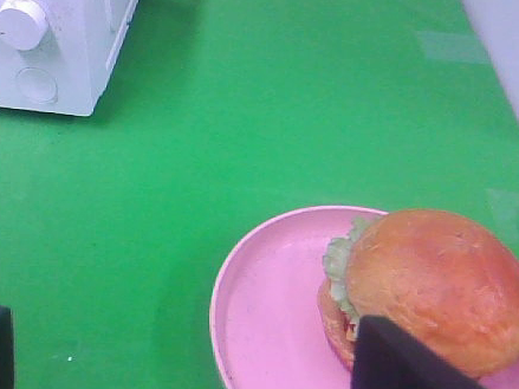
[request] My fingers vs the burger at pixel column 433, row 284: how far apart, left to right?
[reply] Right: 131 millimetres
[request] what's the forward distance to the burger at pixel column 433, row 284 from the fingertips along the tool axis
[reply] About 173 millimetres
